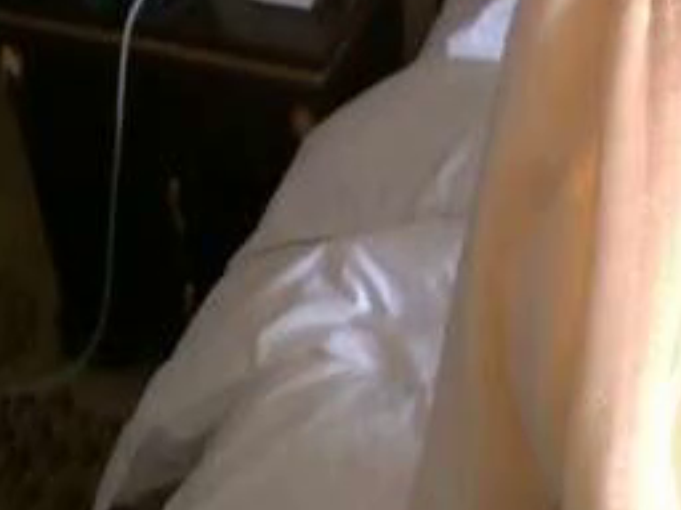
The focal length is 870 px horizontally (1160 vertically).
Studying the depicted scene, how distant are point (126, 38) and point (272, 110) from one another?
232 mm

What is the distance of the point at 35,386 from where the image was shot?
172.6 cm

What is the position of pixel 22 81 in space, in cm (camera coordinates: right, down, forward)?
(-49.0, -20.7, 151.7)

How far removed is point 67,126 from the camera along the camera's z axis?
152.4 cm

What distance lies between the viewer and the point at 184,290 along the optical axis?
1.62 m

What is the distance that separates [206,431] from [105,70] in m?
0.65

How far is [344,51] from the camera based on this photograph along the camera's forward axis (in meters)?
1.36

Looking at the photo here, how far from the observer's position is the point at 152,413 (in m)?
0.97

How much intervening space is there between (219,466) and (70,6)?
817 millimetres

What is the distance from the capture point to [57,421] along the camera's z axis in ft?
5.48

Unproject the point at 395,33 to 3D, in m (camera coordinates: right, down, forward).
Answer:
(0.107, -0.312, 1.646)

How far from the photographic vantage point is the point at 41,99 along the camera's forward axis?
59.85 inches

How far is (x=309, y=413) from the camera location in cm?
83.7

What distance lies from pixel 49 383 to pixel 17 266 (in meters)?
0.29

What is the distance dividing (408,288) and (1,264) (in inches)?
51.28

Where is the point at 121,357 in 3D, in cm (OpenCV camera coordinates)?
(-39.7, 14.6, 174.7)

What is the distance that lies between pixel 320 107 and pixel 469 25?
242 millimetres

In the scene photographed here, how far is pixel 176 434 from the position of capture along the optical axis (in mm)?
943
